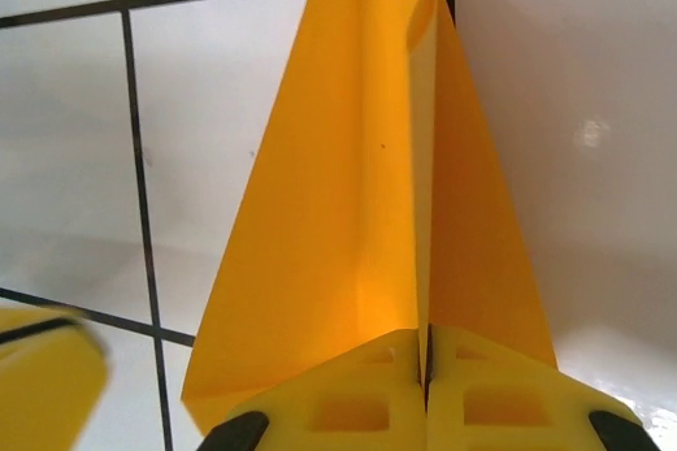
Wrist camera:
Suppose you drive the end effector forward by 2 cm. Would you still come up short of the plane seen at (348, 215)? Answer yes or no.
Yes.
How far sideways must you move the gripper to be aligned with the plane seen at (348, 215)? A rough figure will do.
2 cm left.
